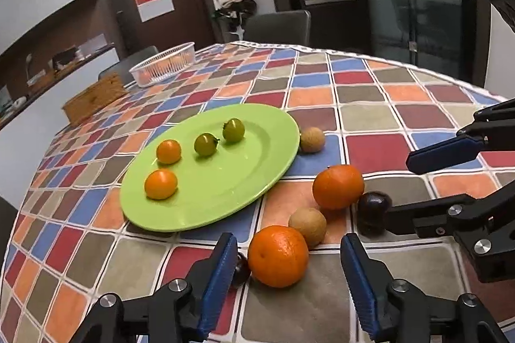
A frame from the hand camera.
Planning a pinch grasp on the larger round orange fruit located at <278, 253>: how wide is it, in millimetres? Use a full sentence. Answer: The larger round orange fruit located at <278, 253> is roughly 38 millimetres across.
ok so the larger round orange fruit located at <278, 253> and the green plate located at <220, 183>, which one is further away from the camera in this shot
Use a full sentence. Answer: Of the larger round orange fruit located at <278, 253> and the green plate located at <220, 183>, the one with the larger depth is the green plate.
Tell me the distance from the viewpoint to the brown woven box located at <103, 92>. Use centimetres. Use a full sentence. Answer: From the viewpoint of this photo, the brown woven box located at <103, 92> is 68.3 centimetres away.
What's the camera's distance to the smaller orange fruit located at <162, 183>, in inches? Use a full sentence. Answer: Looking through the camera, the smaller orange fruit located at <162, 183> is about 9.0 inches away.
